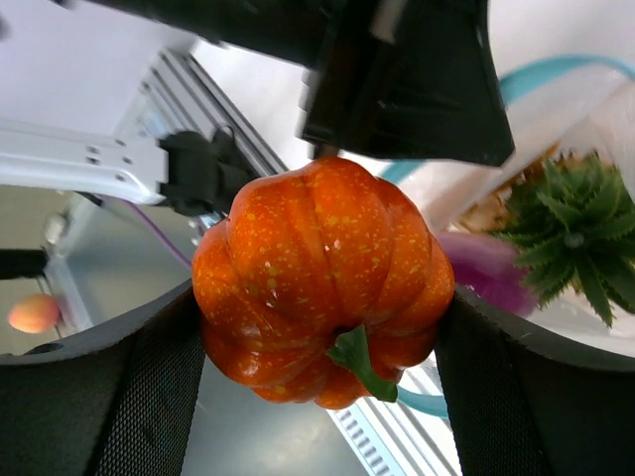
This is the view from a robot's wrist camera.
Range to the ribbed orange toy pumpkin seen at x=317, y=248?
About 92 mm.
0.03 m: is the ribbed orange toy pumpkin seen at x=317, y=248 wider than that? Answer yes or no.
Yes.
